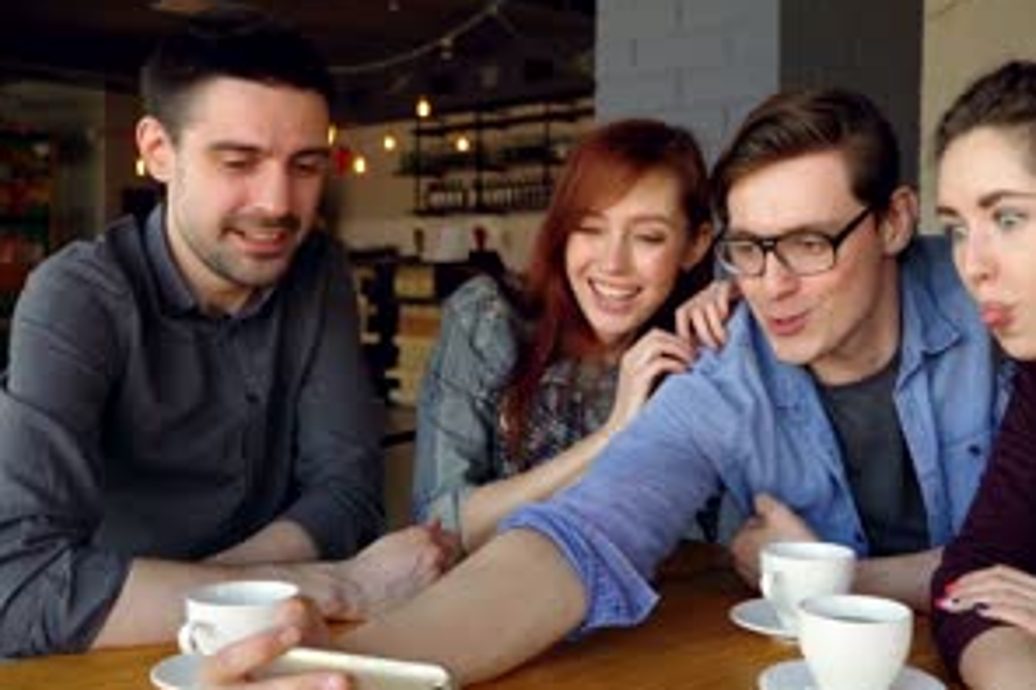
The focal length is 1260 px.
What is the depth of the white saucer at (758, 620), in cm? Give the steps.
Edges: (728, 612), (796, 635)
Actual span ≈ 7.6 cm
Apparent span = √((796 - 728)² + (635 - 612)²) = 72 px
Distance from the camera = focal length · actual span / apparent span = 1260 · 7.6 / 72 = 133.0 cm
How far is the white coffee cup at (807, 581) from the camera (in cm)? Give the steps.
Edges: (759, 581), (852, 581)
Actual span ≈ 9.3 cm
Apparent span = 852 - 759 = 93 px
Distance from the camera = focal length · actual span / apparent span = 1260 · 9.3 / 93 = 126.0 cm
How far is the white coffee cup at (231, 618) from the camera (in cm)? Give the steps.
Edges: (177, 642), (298, 587)
Actual span ≈ 10.9 cm
Apparent span = √((298 - 177)² + (642 - 587)²) = 133 px
Distance from the camera = focal length · actual span / apparent span = 1260 · 10.9 / 133 = 103.3 cm
